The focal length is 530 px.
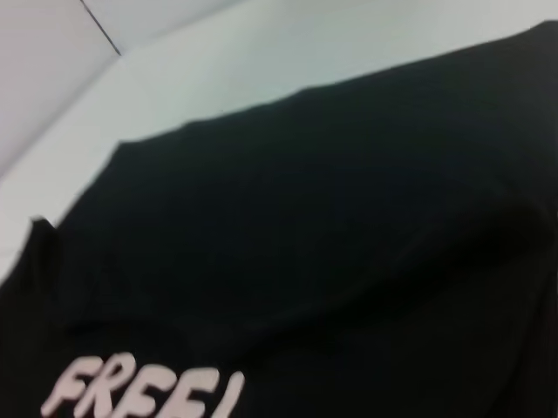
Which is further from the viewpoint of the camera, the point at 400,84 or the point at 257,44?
the point at 257,44

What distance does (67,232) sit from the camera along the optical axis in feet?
1.936

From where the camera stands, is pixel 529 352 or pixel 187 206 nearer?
pixel 529 352

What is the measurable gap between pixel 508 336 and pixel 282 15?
68.6cm

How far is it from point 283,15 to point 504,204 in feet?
1.972

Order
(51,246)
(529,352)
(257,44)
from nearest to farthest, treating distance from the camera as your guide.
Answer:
(529,352)
(51,246)
(257,44)

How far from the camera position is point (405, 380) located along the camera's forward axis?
10.51 inches

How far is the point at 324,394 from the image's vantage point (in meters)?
0.283

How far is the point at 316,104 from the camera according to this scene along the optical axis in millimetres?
542

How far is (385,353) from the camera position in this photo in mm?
283

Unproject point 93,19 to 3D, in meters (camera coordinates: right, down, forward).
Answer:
(-0.378, -0.382, 1.062)

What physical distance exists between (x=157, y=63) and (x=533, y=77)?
2.305 ft

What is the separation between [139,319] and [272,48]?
46.1 centimetres

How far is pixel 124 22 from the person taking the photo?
106.1 centimetres

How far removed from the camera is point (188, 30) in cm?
101.9

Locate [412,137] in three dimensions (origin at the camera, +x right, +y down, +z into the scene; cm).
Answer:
(10.3, -5.9, 42.2)

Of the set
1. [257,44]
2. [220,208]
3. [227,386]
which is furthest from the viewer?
[257,44]

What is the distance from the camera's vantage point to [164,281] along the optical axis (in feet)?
1.425

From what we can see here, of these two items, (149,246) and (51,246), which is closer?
(149,246)

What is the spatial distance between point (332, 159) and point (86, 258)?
0.864 feet

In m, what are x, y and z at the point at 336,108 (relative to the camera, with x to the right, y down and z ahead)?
(0.052, -0.101, 0.516)

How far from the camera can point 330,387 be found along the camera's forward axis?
28.5 cm

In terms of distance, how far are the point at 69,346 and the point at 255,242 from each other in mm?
171
